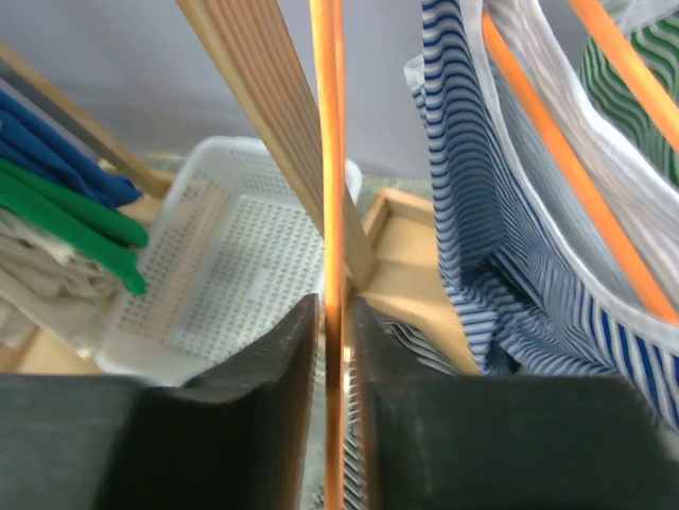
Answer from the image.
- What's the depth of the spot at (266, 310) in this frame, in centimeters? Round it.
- The depth is 59 cm.
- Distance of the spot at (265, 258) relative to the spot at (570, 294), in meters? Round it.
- Just about 0.46 m.
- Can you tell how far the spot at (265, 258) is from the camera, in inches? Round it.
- Somewhere near 25 in.
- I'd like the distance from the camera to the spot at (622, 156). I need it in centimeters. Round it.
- That's 15 cm.
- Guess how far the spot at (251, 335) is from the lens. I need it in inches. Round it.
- Maybe 23 in.
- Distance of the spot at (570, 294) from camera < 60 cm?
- yes
